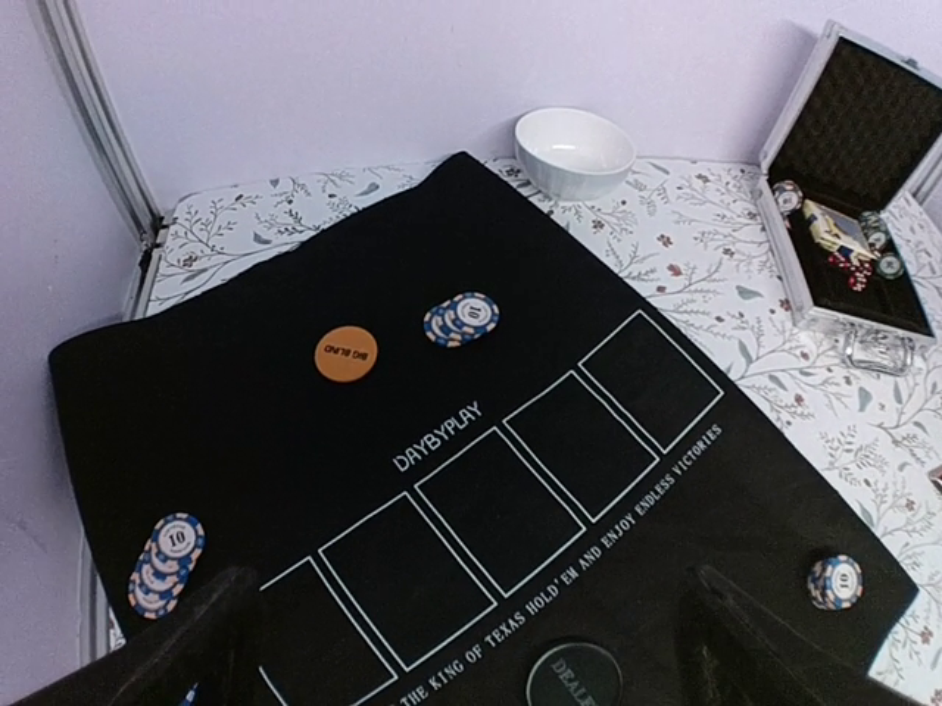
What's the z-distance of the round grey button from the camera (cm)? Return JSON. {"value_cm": 25.4}
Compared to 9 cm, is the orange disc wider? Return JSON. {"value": false}
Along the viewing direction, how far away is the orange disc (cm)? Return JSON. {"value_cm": 37.3}
